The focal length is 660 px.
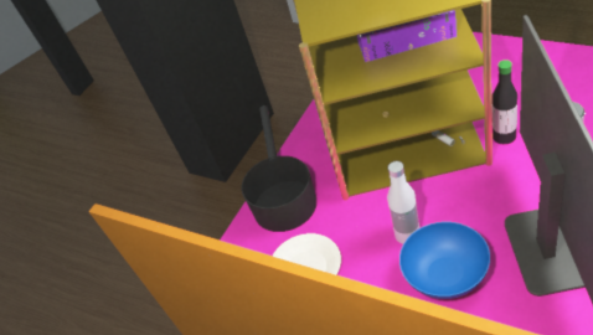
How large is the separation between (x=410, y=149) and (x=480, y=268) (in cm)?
41.7

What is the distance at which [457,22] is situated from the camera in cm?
149.2

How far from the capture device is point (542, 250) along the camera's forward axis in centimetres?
136.2

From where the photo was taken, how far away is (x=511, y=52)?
185.4 cm

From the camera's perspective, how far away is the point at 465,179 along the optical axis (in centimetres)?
158.2

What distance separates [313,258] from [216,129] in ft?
4.881

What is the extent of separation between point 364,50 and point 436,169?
1.205 feet

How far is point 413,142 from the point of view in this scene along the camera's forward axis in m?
1.698

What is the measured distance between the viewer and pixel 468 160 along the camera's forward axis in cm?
161.1

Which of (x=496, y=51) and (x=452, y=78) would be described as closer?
(x=452, y=78)

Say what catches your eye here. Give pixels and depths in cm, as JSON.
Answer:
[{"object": "bottle", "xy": [504, 107], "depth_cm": 153.8}, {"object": "pot", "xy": [278, 187], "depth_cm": 170.4}, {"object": "bowl", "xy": [444, 259], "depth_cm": 143.5}]

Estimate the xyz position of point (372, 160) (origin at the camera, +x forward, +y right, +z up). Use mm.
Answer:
(1688, 198, 17)

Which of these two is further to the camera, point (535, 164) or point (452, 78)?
point (452, 78)

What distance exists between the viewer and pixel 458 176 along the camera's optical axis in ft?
5.225

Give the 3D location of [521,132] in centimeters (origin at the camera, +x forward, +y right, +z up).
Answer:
(146.6, 51.1, 8.1)

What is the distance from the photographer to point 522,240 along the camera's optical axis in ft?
4.638

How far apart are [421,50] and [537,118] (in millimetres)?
304
